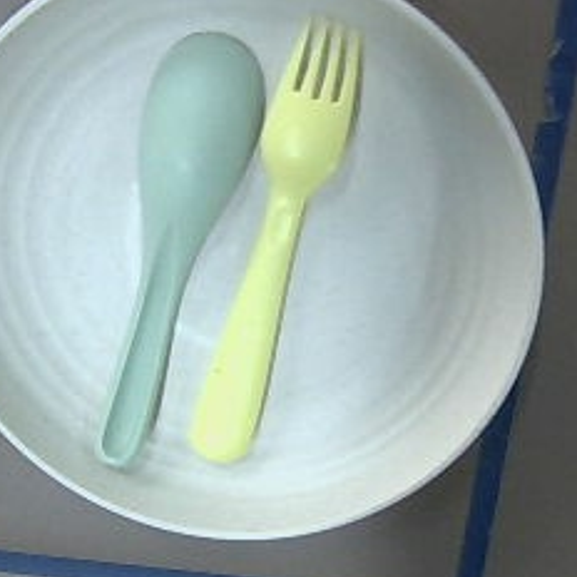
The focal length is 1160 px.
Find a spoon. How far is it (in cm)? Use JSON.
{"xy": [207, 88], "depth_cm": 36.5}
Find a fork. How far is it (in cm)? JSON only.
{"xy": [307, 130], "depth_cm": 36.5}
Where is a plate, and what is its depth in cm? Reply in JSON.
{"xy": [416, 274], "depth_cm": 39.9}
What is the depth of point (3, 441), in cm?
42.6
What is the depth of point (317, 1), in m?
0.362
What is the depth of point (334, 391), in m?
0.415
